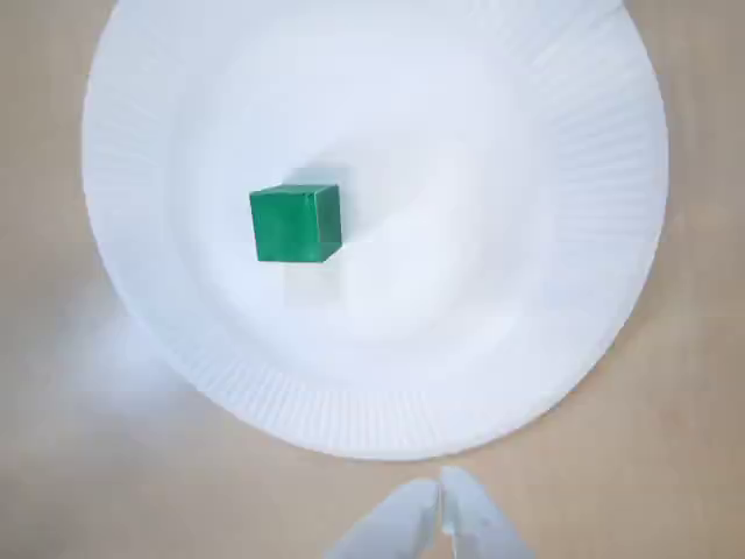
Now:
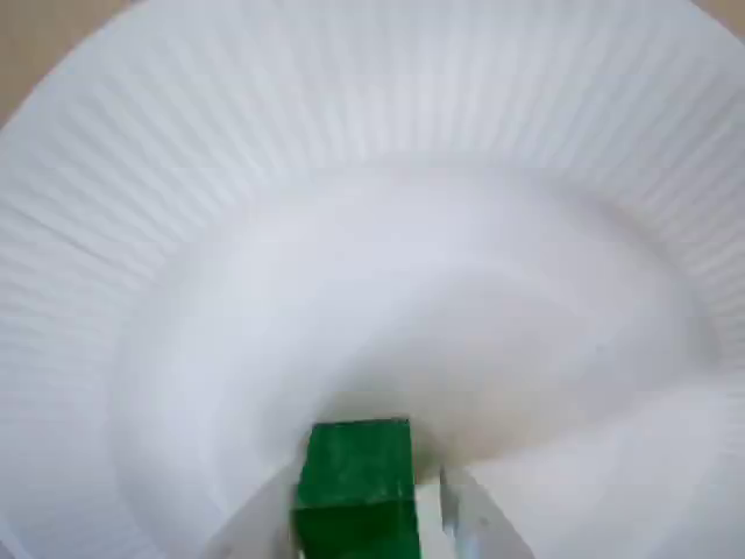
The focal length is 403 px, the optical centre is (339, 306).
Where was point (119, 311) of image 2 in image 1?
[173, 87]
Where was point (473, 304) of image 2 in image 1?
[382, 95]
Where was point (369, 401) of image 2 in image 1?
[318, 170]
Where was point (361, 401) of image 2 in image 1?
[312, 170]
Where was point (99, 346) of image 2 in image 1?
[162, 110]
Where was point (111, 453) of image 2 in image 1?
[163, 189]
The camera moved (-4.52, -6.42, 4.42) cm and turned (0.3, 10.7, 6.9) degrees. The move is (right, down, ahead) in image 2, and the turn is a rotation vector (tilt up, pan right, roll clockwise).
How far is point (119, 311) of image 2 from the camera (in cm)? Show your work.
In image 1: (173, 87)
Lens distortion: small
Corrected for the turn = (173, 87) rotated by (-0.3, -10.7, -6.9) degrees = (48, 94)
Shift in y = 94 − 311 = -217 px
Pixels from centre = 94 − 306 = -212 px
Depth = (focal length × move down − pixels from centre × move ahead) / shift = (403 × (-6.42) − (-212) × 4.42) / (-217) = (-2587.26 − (-937.04)) / (-217) = -1650.22 / (-217) = 7.6 cm
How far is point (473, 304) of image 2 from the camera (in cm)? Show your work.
In image 1: (382, 95)
Lens distortion: small
Corrected for the turn = (382, 95) rotated by (-0.3, -10.7, -6.9) degrees = (281, 98)
Shift in y = 98 − 304 = -206 px
Pixels from centre = 98 − 306 = -208 px
Depth = (focal length × move down − pixels from centre × move ahead) / shift = (403 × (-6.42) − (-208) × 4.42) / (-206) = (-2587.26 − (-919.36)) / (-206) = -1667.9 / (-206) = 8.1 cm
